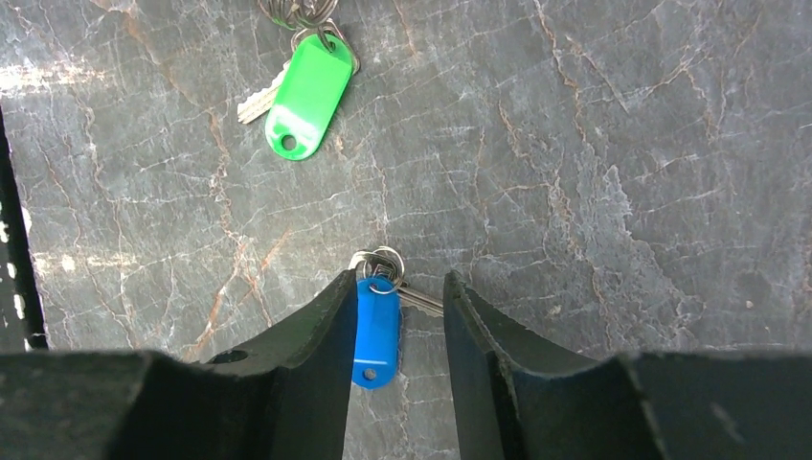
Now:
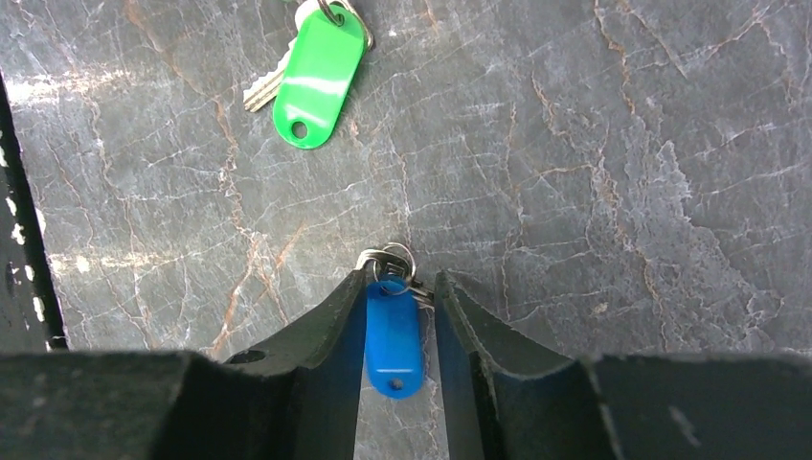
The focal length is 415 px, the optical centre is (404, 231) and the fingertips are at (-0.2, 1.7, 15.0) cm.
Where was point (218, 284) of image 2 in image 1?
[204, 284]
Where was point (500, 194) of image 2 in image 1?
[469, 207]
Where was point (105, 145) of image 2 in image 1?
[98, 149]
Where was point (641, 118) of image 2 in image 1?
[590, 145]
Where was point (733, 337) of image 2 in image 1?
[666, 336]
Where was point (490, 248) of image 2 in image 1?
[459, 255]
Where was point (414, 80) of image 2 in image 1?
[395, 102]
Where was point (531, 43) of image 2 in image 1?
[499, 76]
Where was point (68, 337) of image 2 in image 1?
[48, 335]
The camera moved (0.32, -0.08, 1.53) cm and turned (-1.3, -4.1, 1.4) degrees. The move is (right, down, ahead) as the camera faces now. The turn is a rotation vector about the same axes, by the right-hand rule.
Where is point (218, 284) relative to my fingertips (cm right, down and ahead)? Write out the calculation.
Match in image 1: (204, 284)
Lens distortion: small
Corrected for the turn = (204, 284) rotated by (1.3, 4.1, -1.4) degrees = (241, 277)
Shift in x = 241 - 218 = 23 px
Pixels from centre = 241 - 404 = -163 px
Depth = (focal length · move right - pixels from centre · move ahead) / shift = (415 · 0.32 - (-163) · 1.53) / 23 = (132.8 - (-249.39)) / 23 = 382.19 / 23 = 16.6 cm
Right of the camera = (x - centre x) · depth / focal length = (218 - 404) · 16.6 / 415 = -7.4 cm
Down from the camera = (y - centre y) · depth / focal length = (284 - 231) · 16.6 / 415 = 2.1 cm
From the fingertips = (right, down, depth) - fingertips = (-7.4, 2.1, 16.6) - (-0.2, 1.7, 15.0) = (-7.2, 0.4, 1.6) cm
Between the fingers? no
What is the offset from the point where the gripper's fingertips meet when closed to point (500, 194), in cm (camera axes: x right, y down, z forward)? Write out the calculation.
Match in image 1: (469, 207)
Lens distortion: small
Corrected for the turn = (469, 207) rotated by (1.3, 4.1, -1.4) degrees = (499, 195)
Shift in x = 499 - 500 = -1 px, too small to triangulate
Estimated depth ≈ 14.5 cm
Right of the camera = (x - centre x) · depth / focal length = (500 - 404) · 14.5 / 415 = 3.4 cm
Down from the camera = (y - centre y) · depth / focal length = (194 - 231) · 14.5 / 415 = -1.3 cm
From the fingertips = (right, down, depth) - fingertips = (3.4, -1.3, 14.5) - (-0.2, 1.7, 15.0) = (3.6, -3.0, -0.5) cm
Between the fingers? no
